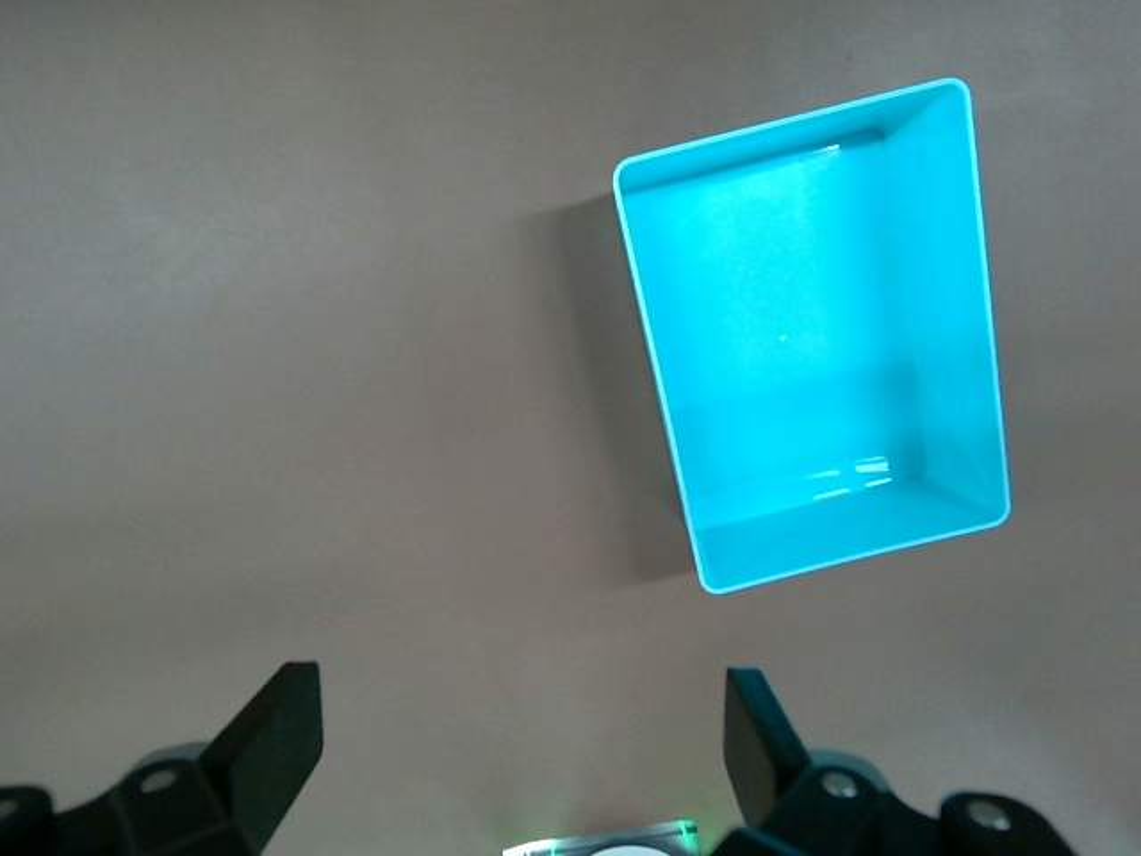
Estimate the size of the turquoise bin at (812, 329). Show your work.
Physical span ≈ 32.3 cm
Edge pixels: (785, 117), (881, 553)
Span in the image = √((881 − 785)² + (553 − 117)²) = 446 px
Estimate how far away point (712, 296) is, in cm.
57.2
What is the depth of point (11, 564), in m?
0.605
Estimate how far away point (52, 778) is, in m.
0.652
